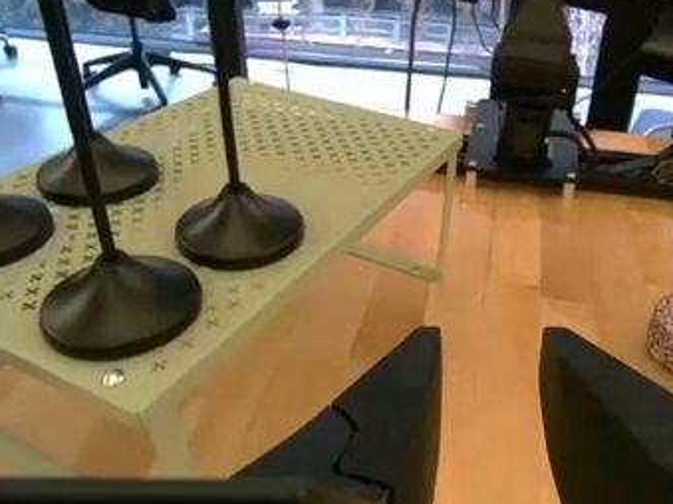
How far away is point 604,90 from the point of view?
103.8 cm

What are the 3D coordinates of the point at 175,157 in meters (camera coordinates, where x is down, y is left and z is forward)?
(-0.064, 0.106, 0.452)

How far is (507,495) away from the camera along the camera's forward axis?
38.1cm

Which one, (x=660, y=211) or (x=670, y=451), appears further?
(x=660, y=211)

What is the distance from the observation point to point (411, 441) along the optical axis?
0.067m

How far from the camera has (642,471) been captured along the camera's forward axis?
2.45 inches

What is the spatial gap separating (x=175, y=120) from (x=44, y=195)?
13.0 centimetres

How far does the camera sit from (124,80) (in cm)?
335.3

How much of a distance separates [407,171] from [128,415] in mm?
241

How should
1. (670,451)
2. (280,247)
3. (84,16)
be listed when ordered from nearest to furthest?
(670,451), (280,247), (84,16)

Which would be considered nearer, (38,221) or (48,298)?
(48,298)

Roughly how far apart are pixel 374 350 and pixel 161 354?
0.743ft

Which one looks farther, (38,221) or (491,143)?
(491,143)

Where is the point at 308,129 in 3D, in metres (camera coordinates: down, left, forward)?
(-0.092, 0.019, 0.490)

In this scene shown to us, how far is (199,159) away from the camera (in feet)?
1.485

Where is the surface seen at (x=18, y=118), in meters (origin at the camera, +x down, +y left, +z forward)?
(-0.596, 1.389, 3.052)

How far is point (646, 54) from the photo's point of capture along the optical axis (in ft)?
3.135

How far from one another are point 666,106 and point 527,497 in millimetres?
1146

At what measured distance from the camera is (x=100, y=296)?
297 millimetres

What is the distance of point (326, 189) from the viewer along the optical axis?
16.37 inches

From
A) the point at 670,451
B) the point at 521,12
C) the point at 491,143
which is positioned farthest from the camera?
the point at 491,143

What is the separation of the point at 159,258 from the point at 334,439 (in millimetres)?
273

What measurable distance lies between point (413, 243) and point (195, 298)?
329mm
